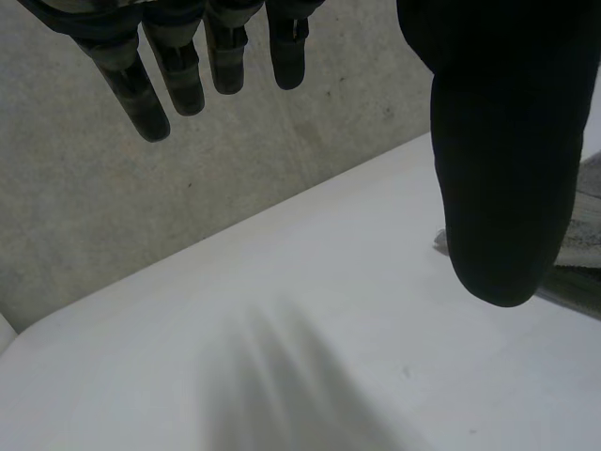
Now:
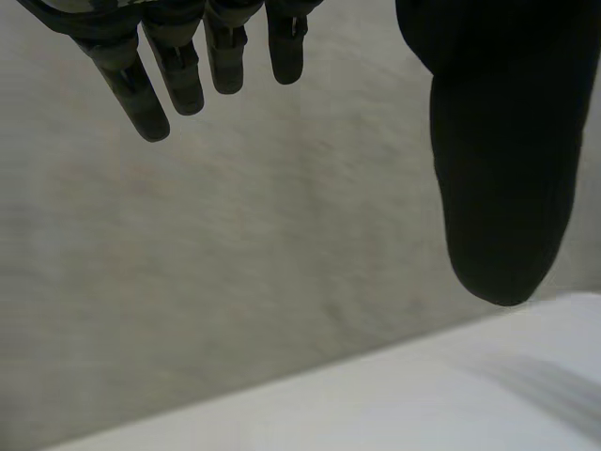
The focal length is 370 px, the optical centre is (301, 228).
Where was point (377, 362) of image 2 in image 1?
[359, 171]
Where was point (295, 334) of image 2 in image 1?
[274, 161]
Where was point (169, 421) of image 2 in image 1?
[170, 260]
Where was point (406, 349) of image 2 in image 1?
[385, 156]
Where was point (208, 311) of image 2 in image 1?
[179, 151]
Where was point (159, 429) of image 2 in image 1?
[161, 267]
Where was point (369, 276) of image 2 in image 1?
[337, 90]
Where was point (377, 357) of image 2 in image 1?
[358, 168]
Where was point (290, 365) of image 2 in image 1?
[276, 193]
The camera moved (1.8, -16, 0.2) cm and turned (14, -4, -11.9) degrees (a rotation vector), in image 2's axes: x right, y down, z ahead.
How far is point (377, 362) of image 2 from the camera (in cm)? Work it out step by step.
Same point in image 1: (359, 171)
Lens distortion: small
With the camera's turn undone = (359, 171) rotated by (-14, 4, 11.9) degrees = (387, 277)
Shift in y = 277 - 362 = -85 px
Pixels from centre = 277 - 228 = 49 px
Depth = (focal length × move down - pixels from centre × move ahead) / shift = (370 × (-16) - 49 × 0.2) / (-85) = (-5920 - 9.8) / (-85) = -5929.8 / (-85) = 69.8 cm
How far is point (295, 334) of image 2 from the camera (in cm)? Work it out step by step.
Same point in image 1: (274, 161)
Lens distortion: small
With the camera's turn undone = (274, 161) rotated by (-14, 4, 11.9) degrees = (305, 250)
Shift in y = 250 - 334 = -84 px
Pixels from centre = 250 - 228 = 22 px
Depth = (focal length × move down - pixels from centre × move ahead) / shift = (370 × (-16) - 22 × 0.2) / (-84) = (-5920 - 4.4) / (-84) = -5924.4 / (-84) = 70.5 cm
